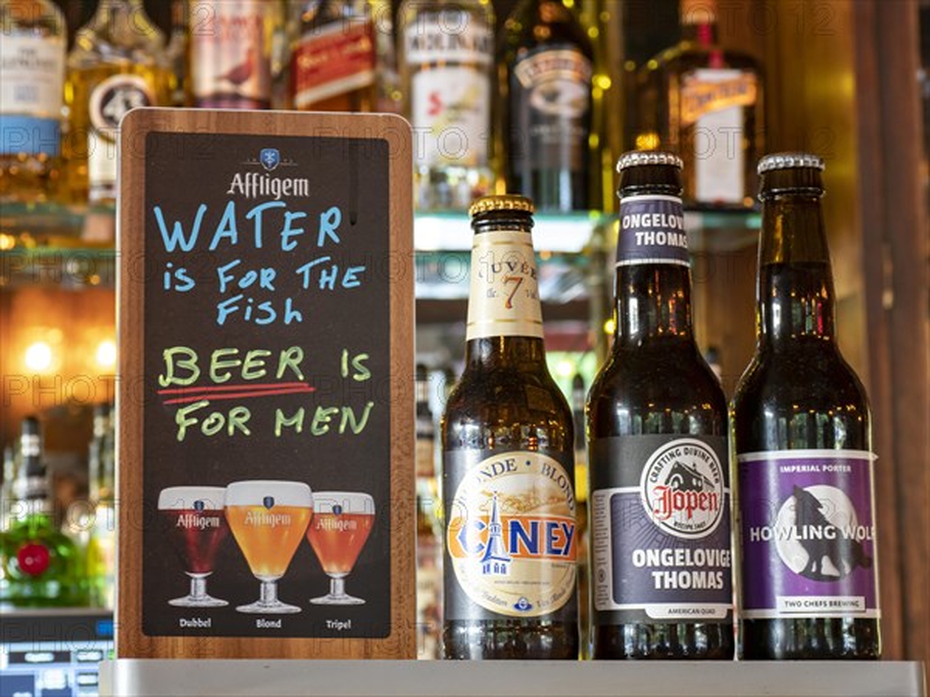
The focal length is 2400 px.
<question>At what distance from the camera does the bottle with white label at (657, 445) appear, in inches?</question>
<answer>42.9 inches</answer>
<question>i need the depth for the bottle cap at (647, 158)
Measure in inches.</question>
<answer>45.0 inches</answer>
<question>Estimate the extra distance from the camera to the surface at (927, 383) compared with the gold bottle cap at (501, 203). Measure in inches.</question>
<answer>18.0 inches</answer>
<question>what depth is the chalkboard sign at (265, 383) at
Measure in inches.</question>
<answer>43.0 inches</answer>
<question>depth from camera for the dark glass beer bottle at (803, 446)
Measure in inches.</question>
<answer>43.4 inches</answer>
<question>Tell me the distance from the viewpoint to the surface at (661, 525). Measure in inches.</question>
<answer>42.5 inches</answer>
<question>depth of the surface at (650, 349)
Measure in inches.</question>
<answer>44.9 inches</answer>
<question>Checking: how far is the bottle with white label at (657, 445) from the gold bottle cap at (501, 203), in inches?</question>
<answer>5.6 inches</answer>
